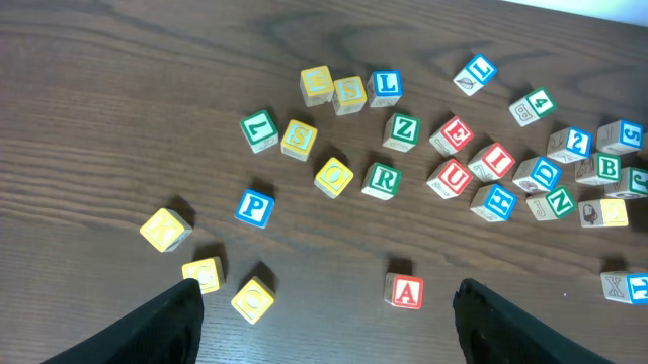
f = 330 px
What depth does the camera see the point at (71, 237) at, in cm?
32.5 centimetres.
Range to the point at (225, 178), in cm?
The depth is 35.3 centimetres.
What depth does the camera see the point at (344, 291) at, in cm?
34.6 centimetres, roughly.
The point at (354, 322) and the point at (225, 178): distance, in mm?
roughly 204 millimetres
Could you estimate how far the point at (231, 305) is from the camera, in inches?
It's about 13.0 inches away.
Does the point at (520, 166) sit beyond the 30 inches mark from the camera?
No.
